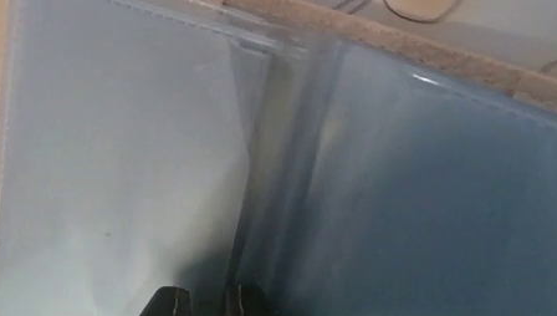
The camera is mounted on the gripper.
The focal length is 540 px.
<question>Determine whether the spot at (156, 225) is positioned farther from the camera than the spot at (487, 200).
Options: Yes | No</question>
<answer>Yes</answer>
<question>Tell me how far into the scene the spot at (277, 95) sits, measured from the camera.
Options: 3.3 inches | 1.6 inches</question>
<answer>3.3 inches</answer>
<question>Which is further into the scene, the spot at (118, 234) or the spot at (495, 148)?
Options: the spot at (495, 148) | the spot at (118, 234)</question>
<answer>the spot at (118, 234)</answer>
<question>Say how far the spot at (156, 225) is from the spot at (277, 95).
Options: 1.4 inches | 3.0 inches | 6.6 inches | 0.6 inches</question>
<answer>1.4 inches</answer>
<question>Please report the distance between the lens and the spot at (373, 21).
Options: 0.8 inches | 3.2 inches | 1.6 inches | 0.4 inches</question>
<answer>3.2 inches</answer>
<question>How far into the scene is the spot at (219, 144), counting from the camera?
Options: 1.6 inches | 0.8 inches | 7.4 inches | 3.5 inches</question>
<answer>3.5 inches</answer>
